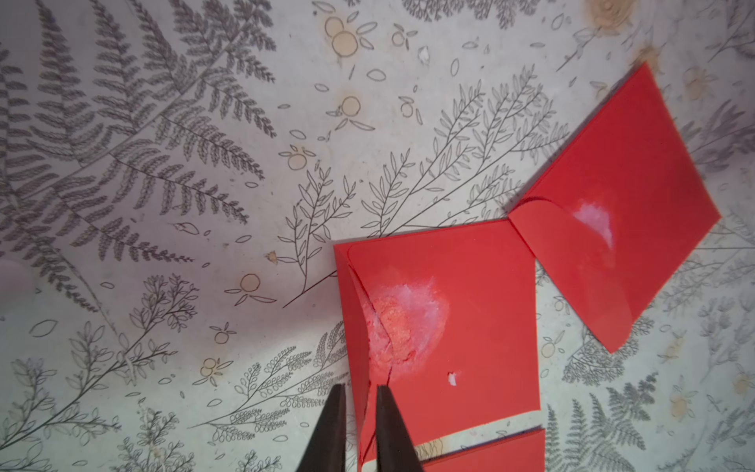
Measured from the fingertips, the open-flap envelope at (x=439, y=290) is 6 cm away.
